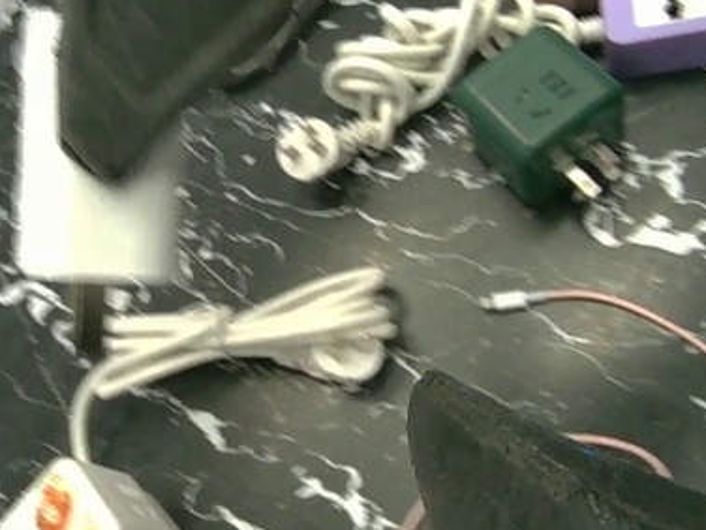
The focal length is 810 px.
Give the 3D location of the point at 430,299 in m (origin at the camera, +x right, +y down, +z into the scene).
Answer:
(0.038, 0.019, 0.446)

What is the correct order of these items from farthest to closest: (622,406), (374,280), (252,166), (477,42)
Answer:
(252,166), (477,42), (374,280), (622,406)

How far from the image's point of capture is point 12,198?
56.1cm

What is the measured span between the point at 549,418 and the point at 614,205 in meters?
0.112

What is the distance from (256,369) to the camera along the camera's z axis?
0.459m

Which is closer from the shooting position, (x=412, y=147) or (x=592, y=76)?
(x=592, y=76)

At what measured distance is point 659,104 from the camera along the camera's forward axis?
1.487ft

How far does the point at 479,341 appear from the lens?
0.431 m

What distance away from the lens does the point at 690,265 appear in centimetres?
41.8

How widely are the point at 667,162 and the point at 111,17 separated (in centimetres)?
37.6

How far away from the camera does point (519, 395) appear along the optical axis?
0.417 m

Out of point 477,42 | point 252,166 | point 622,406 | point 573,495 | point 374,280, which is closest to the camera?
point 573,495

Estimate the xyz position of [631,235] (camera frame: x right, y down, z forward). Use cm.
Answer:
(13.1, -1.4, 43.1)

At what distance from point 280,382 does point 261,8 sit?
0.352m

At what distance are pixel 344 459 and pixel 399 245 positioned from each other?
121mm

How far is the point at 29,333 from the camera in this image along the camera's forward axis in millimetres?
513

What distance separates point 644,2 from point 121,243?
38.4 centimetres

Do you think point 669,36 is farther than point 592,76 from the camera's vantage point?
Yes

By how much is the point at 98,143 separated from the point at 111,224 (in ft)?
0.044

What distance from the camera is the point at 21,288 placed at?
52.9 centimetres

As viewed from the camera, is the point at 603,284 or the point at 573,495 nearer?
the point at 573,495

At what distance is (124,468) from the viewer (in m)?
0.457

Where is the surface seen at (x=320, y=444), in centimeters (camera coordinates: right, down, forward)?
(-1.9, 9.5, 43.3)
